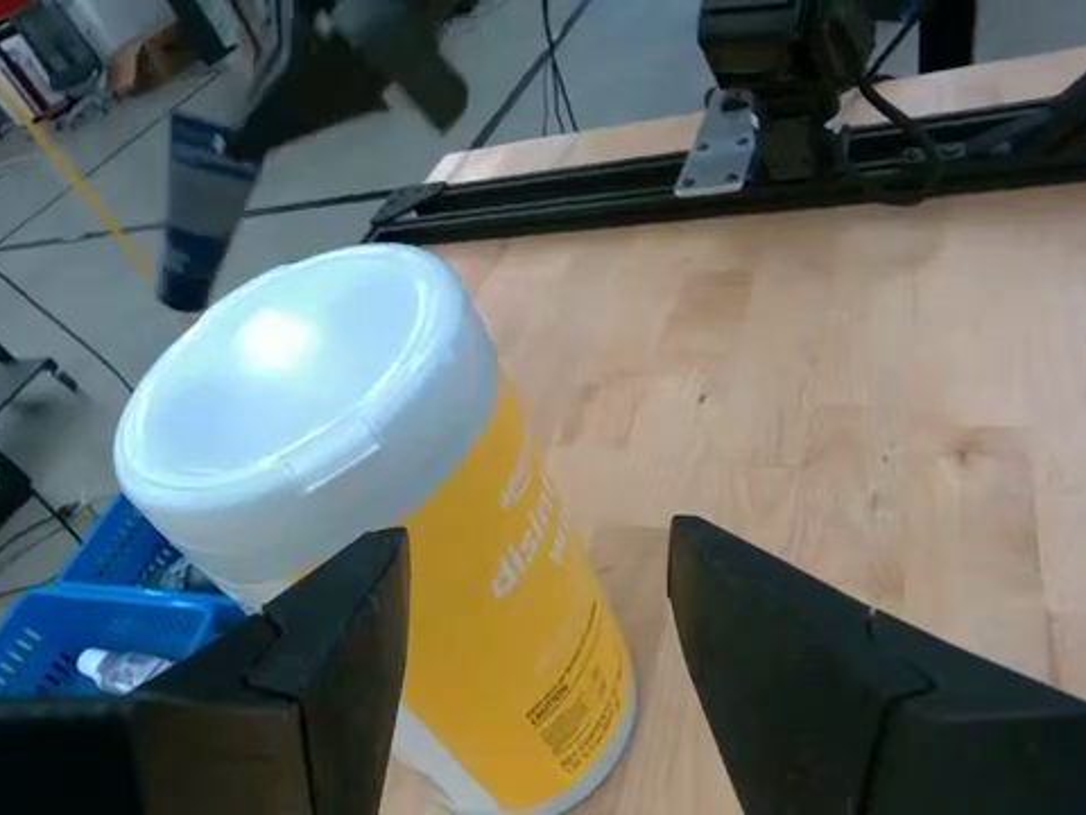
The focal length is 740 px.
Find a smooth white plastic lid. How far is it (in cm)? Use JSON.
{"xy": [308, 410], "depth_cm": 17.3}
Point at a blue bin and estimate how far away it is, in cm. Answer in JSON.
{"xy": [66, 619], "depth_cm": 41.9}
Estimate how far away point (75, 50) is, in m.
5.557
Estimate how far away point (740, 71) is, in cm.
46.7
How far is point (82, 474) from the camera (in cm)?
229.5
